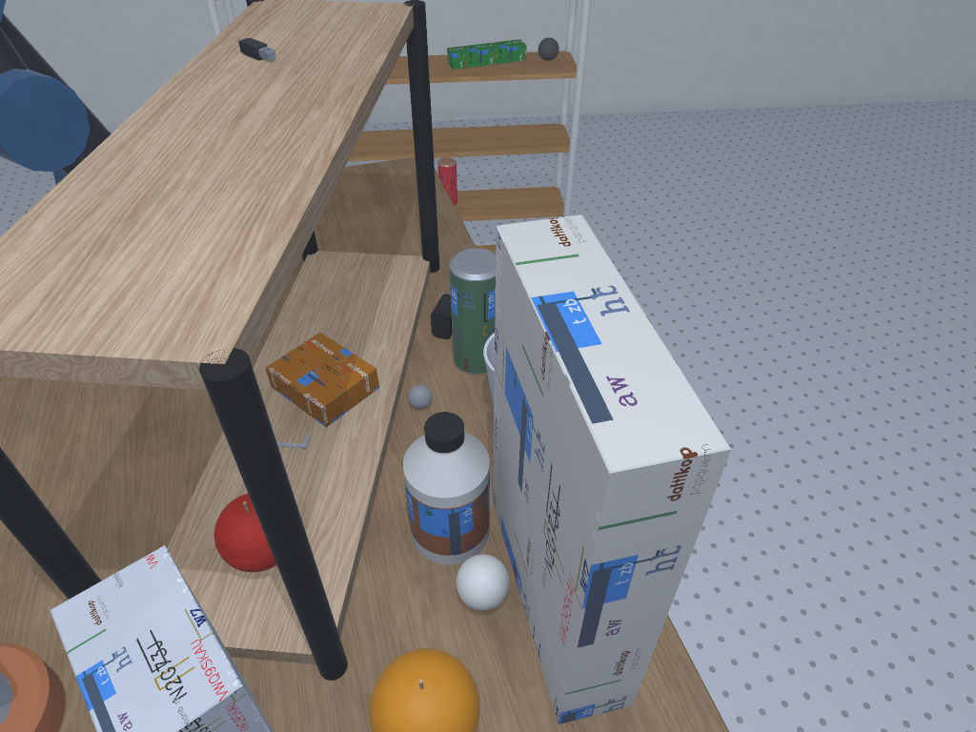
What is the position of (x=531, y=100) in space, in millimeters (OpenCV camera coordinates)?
(183, -1123, 2914)

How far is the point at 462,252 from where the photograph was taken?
68.9 centimetres

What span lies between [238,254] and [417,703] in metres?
0.297

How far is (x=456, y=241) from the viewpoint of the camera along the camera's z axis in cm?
94.2

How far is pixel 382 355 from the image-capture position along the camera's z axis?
750 mm

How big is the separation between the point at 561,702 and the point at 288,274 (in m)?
0.336

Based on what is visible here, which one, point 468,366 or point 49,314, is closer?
point 49,314

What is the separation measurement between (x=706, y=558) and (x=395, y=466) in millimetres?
986

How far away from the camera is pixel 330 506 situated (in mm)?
608

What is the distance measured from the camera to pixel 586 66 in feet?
9.308

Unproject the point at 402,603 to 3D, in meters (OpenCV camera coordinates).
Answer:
(-0.070, 0.194, 0.561)

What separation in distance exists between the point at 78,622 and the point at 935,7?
3562 mm

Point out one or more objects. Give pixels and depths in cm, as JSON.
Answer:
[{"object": "box", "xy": [323, 378], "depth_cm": 68.2}, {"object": "plug", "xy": [256, 50], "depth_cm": 56.0}]

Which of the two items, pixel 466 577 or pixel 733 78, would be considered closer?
pixel 466 577

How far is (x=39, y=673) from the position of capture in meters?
0.486

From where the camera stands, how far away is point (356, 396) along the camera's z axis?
69.0cm

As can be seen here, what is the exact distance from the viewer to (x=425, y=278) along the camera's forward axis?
85.3cm

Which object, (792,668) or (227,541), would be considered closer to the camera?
(227,541)
